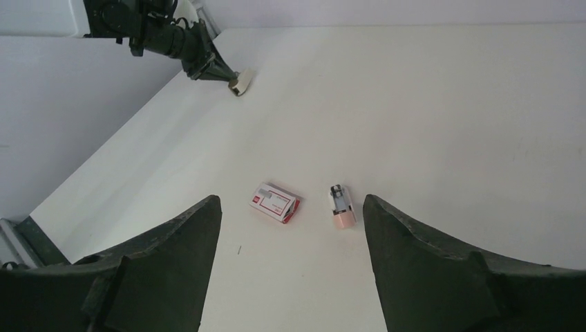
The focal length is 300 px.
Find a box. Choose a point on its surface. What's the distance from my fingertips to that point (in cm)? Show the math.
Where the fingertips would meet: at (291, 200), depth ≈ 14.9 cm
Box: at (273, 200), depth ≈ 41.6 cm
Ahead = object depth - fingertip depth = 41.6 - 14.9 = 26.7 cm
Right of the fingertips ≈ -2.8 cm
Down from the fingertips ≈ 3.1 cm
Total distance = √(ahead² + right² + down²) = √(26.7² + (-2.8)² + 3.1²) = 27.0 cm
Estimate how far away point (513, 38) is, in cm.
47.3
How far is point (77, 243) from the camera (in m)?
0.526
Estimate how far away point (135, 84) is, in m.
0.796
